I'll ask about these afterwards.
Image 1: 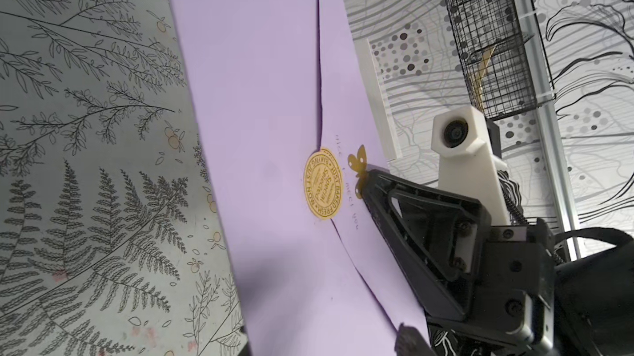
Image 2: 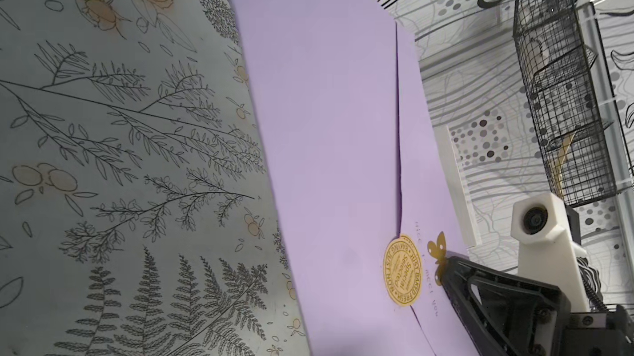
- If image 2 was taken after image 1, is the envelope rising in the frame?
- no
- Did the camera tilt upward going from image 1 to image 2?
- yes
